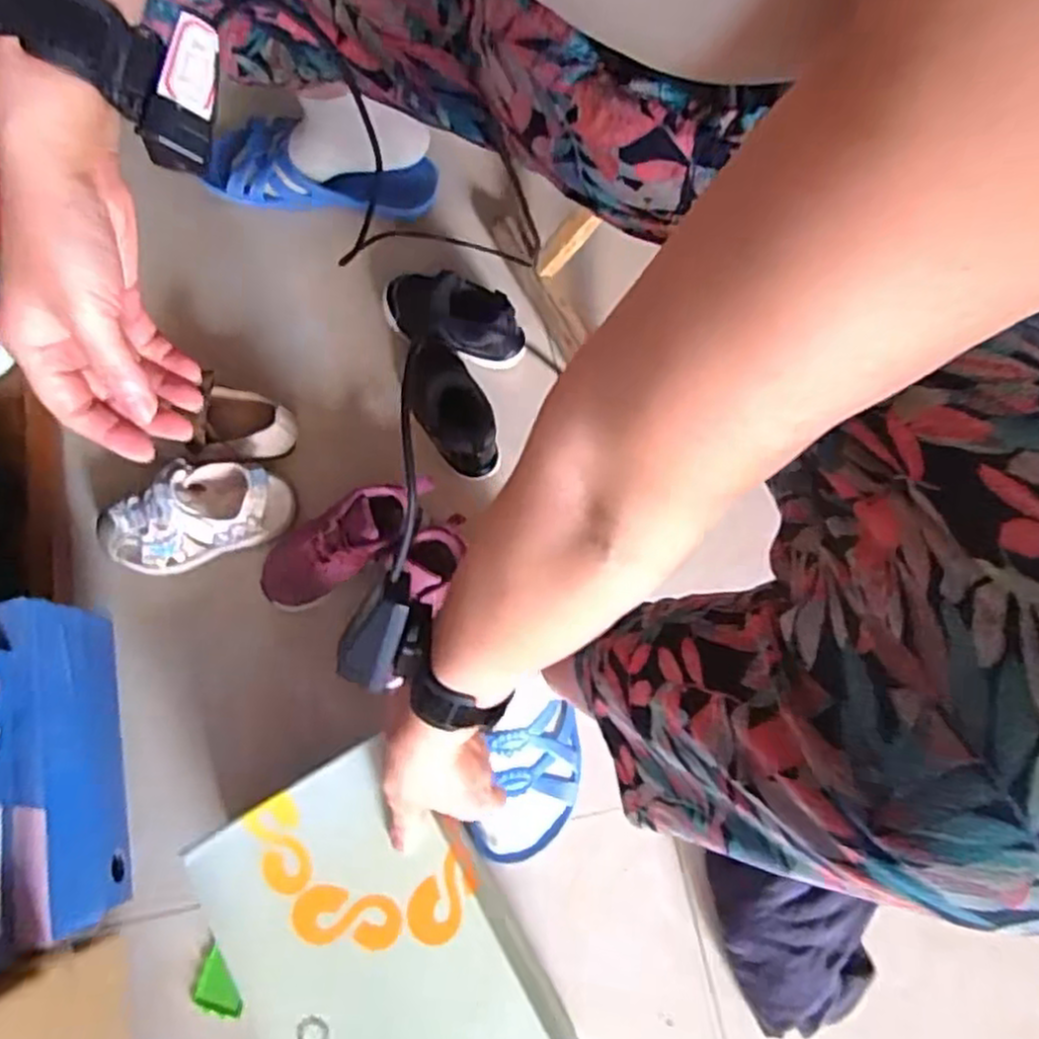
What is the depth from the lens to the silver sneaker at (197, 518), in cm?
67.6
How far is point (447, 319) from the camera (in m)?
0.72
